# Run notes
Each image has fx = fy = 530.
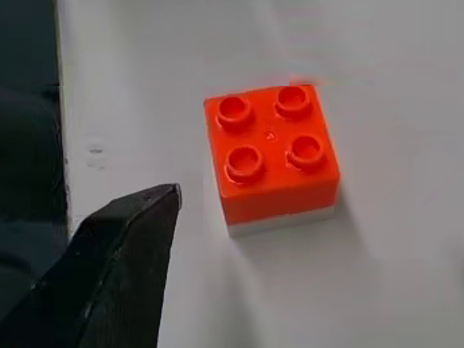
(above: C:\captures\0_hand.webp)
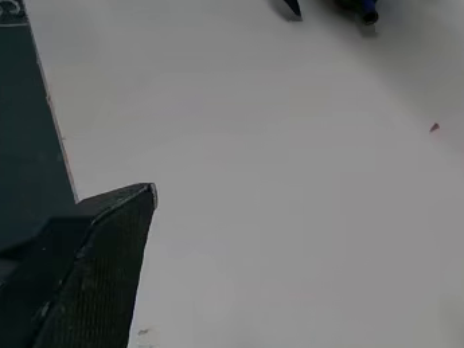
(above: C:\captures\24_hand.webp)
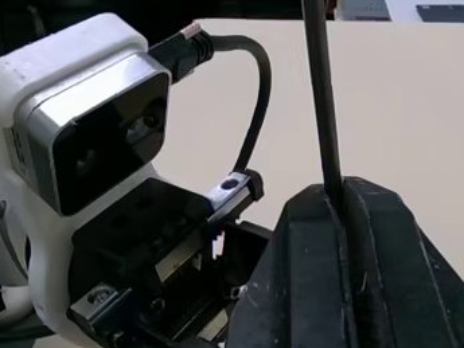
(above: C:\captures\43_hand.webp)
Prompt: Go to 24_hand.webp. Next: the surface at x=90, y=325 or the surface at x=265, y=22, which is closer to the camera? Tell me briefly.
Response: The surface at x=90, y=325 is the nearer one.

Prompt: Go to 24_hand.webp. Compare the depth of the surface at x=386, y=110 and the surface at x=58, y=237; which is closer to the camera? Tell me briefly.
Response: The surface at x=58, y=237, I think.

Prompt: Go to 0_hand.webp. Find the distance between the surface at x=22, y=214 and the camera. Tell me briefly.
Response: Roughly 42.3 cm from the viewpoint.

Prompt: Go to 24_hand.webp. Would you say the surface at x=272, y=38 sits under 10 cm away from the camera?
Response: Nope.

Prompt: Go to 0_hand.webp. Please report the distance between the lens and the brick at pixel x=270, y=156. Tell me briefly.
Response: Somewhere near 13.6 cm.

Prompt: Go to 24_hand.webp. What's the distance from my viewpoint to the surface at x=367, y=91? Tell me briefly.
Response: Roughly 26.9 cm from the viewpoint.

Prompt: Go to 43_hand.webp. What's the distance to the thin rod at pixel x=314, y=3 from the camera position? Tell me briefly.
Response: Its depth is about 8.3 cm.

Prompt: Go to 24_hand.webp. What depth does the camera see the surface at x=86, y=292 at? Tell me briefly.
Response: Close to 7.2 cm.

